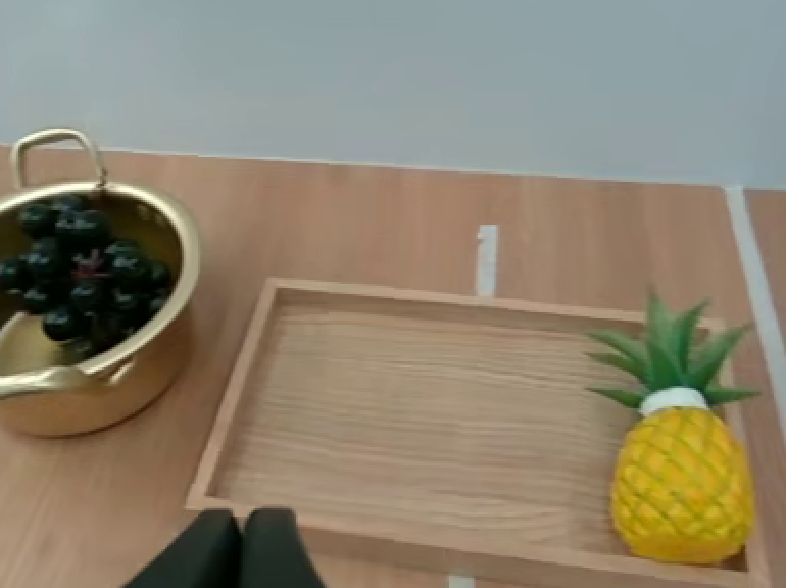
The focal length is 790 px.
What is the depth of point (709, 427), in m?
0.339
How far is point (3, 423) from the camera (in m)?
0.447
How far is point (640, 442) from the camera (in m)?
0.347
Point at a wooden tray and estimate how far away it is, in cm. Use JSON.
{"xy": [425, 427], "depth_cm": 41.8}
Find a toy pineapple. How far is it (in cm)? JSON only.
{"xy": [680, 495], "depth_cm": 32.1}
